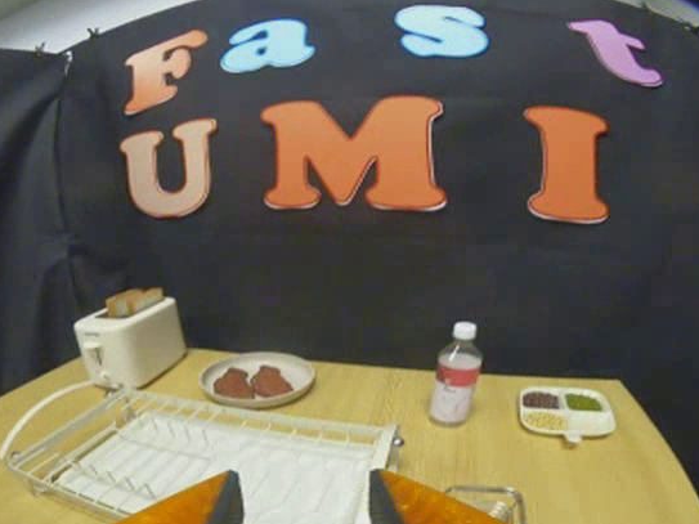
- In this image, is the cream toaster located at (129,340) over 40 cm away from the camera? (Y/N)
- Y.
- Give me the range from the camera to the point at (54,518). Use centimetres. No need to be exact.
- 25 cm.
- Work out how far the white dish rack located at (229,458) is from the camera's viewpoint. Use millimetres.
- 429 mm.
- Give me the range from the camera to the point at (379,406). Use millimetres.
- 586 mm.
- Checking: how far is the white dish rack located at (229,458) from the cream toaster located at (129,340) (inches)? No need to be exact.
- 12 in.
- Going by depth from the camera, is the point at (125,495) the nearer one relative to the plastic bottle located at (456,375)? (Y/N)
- Y.
